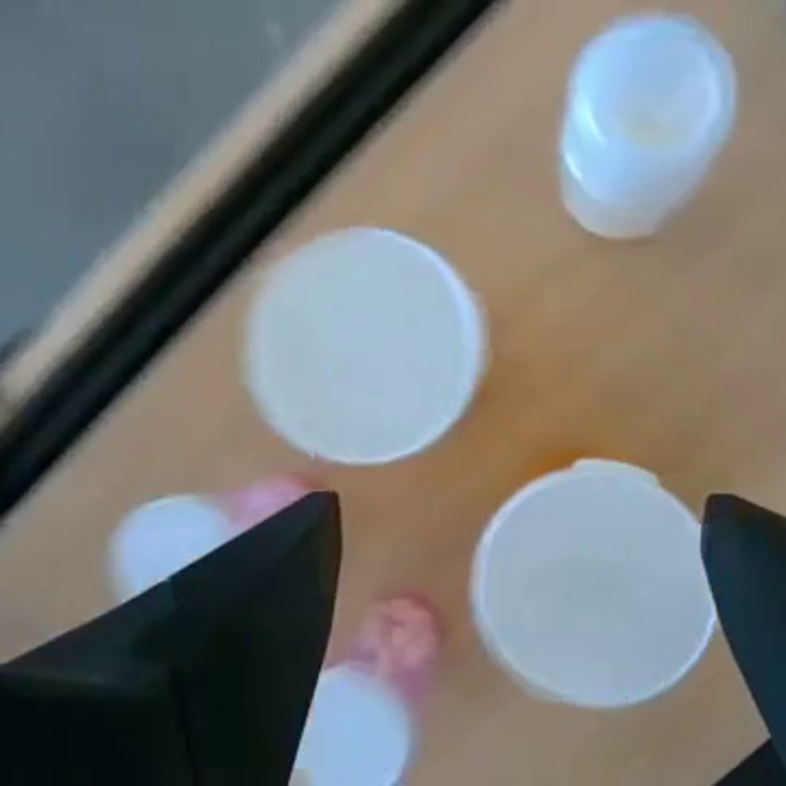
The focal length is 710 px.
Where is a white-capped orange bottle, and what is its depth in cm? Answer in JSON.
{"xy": [597, 588], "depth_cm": 13.1}
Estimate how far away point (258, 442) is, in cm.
20.8
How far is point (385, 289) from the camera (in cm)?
13.3
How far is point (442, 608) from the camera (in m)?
0.202
